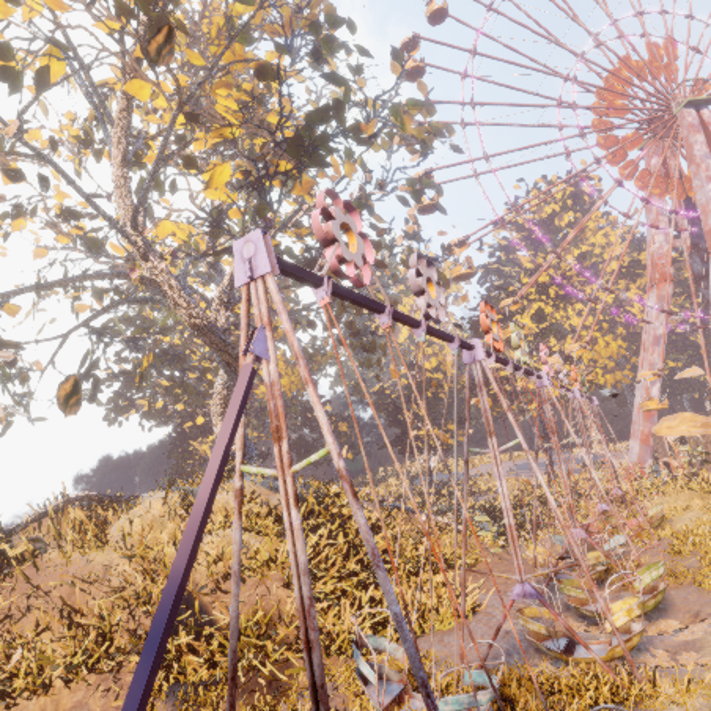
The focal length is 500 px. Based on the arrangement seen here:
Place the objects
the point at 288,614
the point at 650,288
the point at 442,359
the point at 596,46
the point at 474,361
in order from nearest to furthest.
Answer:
the point at 474,361 < the point at 288,614 < the point at 650,288 < the point at 596,46 < the point at 442,359

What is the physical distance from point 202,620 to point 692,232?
46.4m

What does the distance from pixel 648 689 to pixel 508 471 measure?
175ft

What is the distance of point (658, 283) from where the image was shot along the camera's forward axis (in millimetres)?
41174

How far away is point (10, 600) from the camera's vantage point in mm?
12172

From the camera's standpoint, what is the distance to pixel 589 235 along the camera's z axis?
7105 cm

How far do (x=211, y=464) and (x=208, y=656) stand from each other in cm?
939

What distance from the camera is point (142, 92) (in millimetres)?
16330

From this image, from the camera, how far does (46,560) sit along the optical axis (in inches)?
548

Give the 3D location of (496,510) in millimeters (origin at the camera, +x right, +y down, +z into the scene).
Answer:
(9492, 10646, 33624)

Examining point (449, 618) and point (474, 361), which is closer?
point (474, 361)

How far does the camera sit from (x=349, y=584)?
13.6 metres

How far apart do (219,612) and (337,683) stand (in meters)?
3.98

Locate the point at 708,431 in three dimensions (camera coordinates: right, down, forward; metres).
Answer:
(1.80, 0.40, 2.62)

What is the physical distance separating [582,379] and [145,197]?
1948 centimetres

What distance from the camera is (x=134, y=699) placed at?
2.45 meters

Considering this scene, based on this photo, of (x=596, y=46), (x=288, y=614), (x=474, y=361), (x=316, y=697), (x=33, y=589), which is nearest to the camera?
(x=316, y=697)

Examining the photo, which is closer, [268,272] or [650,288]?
[268,272]

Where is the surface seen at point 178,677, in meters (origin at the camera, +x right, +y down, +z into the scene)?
(-3.88, 7.03, 10.16)

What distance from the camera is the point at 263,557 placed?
41.6 ft

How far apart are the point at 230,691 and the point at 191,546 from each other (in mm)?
1999

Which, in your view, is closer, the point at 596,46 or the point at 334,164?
the point at 334,164

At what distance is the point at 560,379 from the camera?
1791 cm
